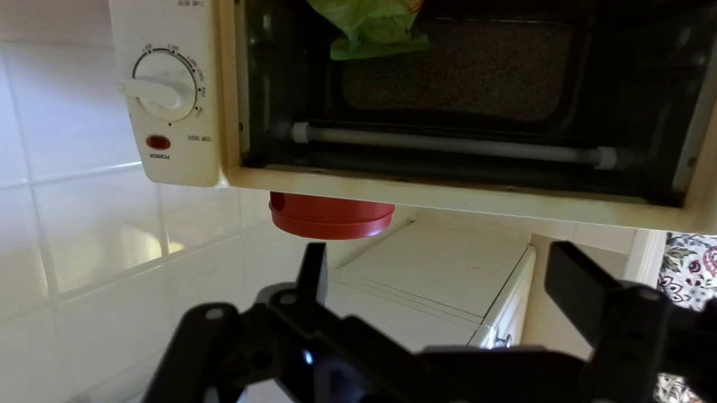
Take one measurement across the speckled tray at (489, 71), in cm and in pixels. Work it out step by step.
Real size ~ 20.3 cm
Edges: (366, 59), (563, 74)
Size in the image = sqrt((563 - 366)**2 + (74 - 59)**2) = 198 px
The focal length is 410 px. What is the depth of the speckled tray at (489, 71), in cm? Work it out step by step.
Depth = focal length * real size / size in the image = 410 * 20.3 / 198 = 42.0 cm
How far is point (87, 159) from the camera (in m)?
0.38
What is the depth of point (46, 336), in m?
0.38
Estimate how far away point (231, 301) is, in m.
0.56
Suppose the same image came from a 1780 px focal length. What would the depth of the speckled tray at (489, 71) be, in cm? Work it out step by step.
Depth = focal length * real size / size in the image = 1780 * 20.3 / 198 = 182.5 cm
